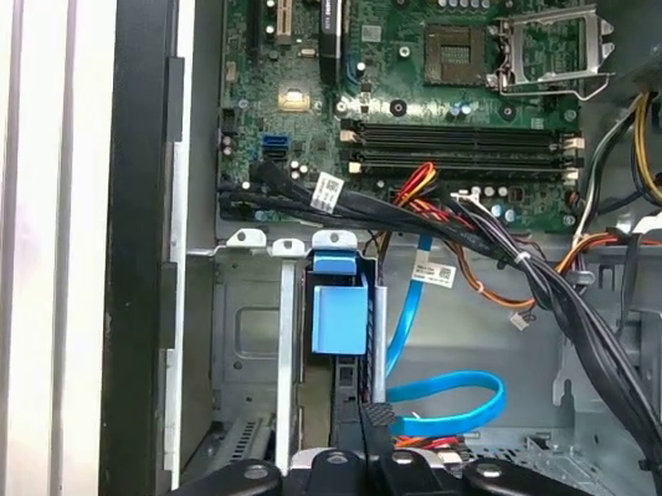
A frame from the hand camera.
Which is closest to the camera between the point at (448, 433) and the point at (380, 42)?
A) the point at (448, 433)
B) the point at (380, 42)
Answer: A) the point at (448, 433)
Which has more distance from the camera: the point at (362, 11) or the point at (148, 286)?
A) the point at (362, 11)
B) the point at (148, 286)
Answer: A) the point at (362, 11)
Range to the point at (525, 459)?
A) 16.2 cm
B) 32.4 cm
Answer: B) 32.4 cm
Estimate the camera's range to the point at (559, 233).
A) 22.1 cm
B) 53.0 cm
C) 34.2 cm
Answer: C) 34.2 cm
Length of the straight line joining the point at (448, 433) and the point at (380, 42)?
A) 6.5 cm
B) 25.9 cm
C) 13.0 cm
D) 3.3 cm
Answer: B) 25.9 cm
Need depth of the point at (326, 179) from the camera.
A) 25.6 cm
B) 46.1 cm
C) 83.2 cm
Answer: A) 25.6 cm
